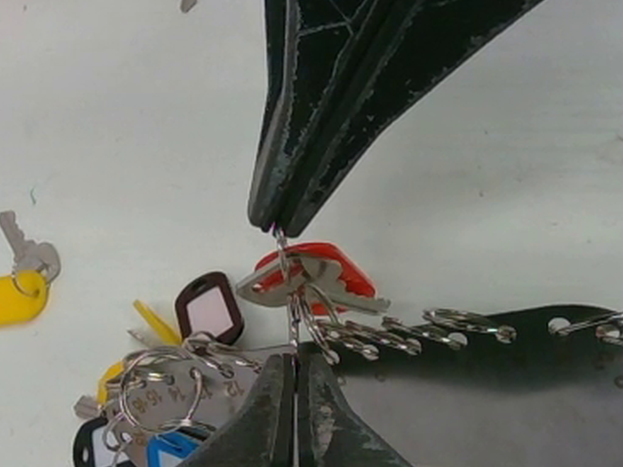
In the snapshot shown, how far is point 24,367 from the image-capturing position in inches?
10.28

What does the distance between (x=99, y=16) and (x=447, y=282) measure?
0.230m

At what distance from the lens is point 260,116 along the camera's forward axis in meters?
0.268

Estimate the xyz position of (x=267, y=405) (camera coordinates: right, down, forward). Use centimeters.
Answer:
(-0.7, 2.8, 10.7)

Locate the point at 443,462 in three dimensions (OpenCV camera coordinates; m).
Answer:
(0.029, 0.050, 0.141)

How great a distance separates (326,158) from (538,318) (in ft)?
0.174

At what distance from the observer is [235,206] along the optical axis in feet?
0.834

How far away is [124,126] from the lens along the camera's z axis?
0.295 meters

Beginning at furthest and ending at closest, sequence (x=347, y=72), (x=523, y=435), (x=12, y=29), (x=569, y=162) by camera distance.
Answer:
1. (x=12, y=29)
2. (x=569, y=162)
3. (x=523, y=435)
4. (x=347, y=72)

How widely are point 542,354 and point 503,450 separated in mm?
23

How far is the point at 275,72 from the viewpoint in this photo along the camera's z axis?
140 millimetres

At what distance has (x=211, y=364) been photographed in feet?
0.546

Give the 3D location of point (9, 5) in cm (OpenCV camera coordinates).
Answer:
(-16.6, -12.5, 37.0)

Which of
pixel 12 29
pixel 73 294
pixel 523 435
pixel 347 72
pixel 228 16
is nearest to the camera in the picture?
pixel 347 72

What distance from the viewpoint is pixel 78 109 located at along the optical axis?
1.024ft

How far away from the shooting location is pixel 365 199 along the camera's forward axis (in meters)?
0.234

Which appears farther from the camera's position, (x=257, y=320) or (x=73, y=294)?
(x=73, y=294)

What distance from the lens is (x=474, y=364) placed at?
13.7 cm

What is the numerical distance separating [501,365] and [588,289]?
0.073 meters

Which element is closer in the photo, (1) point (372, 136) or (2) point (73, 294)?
(1) point (372, 136)

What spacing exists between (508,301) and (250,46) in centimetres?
15.6

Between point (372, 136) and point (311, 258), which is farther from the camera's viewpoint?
point (311, 258)
